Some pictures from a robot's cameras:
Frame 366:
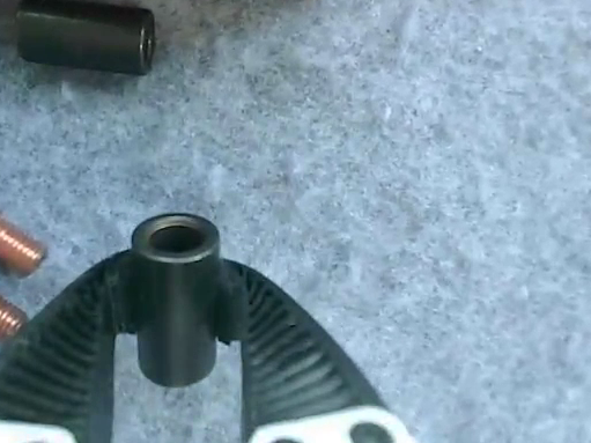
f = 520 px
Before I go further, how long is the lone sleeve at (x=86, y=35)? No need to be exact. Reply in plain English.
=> Based on the photo, the length of the lone sleeve at (x=86, y=35) is estimated at 4 cm.
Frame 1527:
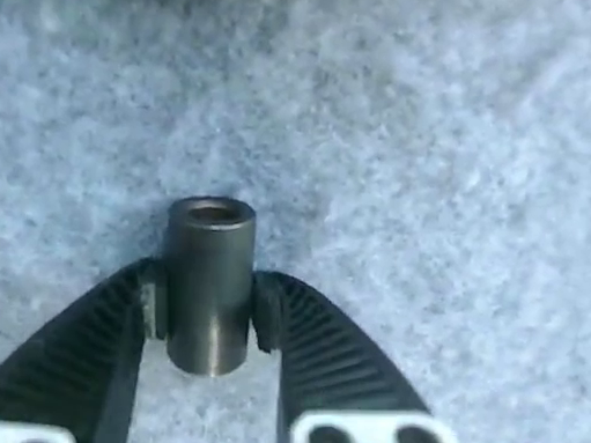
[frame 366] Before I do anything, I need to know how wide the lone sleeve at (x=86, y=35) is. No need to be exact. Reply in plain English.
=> The width across the lone sleeve at (x=86, y=35) works out to 2 cm.
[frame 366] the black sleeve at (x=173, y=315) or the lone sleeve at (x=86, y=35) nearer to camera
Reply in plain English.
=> Of the two, the black sleeve at (x=173, y=315) and the lone sleeve at (x=86, y=35), the one nearest the camera is the black sleeve.
